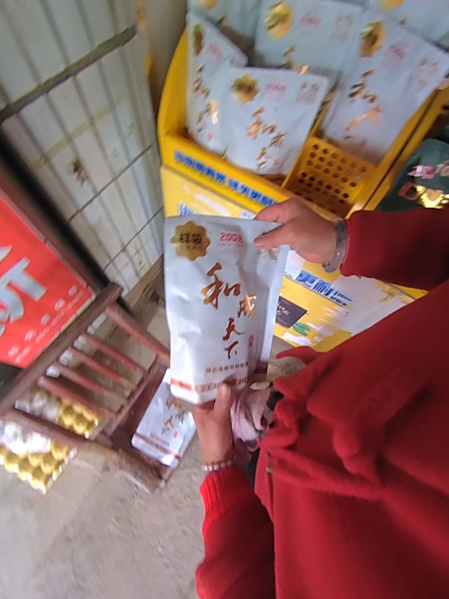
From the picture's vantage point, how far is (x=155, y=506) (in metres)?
1.04

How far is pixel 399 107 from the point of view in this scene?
500 mm

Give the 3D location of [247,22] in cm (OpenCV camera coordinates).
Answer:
(4.3, -52.4, 52.5)

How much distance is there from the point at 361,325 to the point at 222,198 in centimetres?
56.3

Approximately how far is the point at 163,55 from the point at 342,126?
0.41m

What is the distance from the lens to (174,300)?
14.06 inches

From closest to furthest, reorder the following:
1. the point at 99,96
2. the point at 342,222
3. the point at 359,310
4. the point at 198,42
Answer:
the point at 342,222
the point at 198,42
the point at 99,96
the point at 359,310

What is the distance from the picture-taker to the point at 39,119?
21.04 inches

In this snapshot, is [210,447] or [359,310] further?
[359,310]

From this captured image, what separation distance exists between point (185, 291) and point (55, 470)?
1010 millimetres

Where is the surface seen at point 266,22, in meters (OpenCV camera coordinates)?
(0.075, -0.493, 0.494)

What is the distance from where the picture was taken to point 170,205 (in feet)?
2.89

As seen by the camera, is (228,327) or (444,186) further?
(444,186)

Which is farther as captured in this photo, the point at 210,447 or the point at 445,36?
the point at 445,36

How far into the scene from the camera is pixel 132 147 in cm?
75.9

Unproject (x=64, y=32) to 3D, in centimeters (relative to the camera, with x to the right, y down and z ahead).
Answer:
(-28.7, -47.8, 49.7)

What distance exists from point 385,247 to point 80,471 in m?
1.26

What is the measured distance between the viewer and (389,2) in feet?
1.51

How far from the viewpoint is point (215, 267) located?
35.7 cm

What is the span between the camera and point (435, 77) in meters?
0.43

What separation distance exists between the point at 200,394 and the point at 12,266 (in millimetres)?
565

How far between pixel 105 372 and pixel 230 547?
55.2 centimetres

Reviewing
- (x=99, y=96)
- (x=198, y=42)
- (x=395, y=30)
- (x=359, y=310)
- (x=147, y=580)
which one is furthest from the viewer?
(x=147, y=580)
